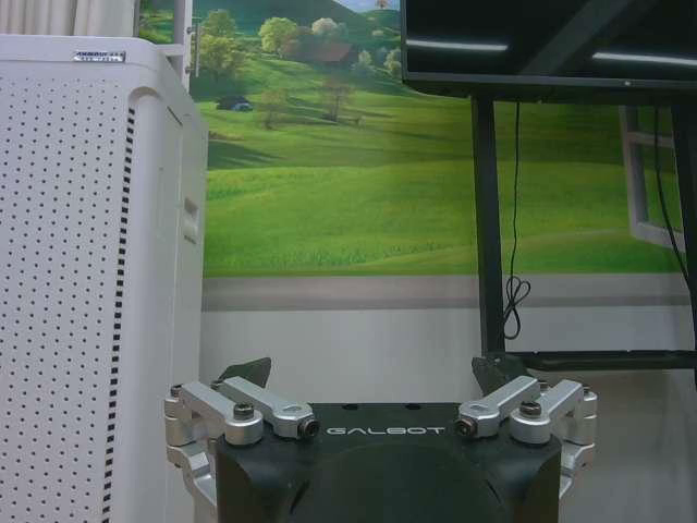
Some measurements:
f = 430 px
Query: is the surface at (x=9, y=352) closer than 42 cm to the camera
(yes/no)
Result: No
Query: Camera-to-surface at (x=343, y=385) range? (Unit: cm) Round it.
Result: 105 cm.
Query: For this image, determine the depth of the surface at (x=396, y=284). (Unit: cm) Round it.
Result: Roughly 108 cm.
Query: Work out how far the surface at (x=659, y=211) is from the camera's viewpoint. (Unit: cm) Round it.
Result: The camera is 112 cm from the surface at (x=659, y=211).
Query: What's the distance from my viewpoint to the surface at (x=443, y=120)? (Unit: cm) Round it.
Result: It's roughly 114 cm from the lens.
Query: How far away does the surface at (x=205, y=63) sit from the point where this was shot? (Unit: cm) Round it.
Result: It's 114 cm away.
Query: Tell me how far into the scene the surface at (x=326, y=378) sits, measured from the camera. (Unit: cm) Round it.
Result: Its depth is about 105 cm.
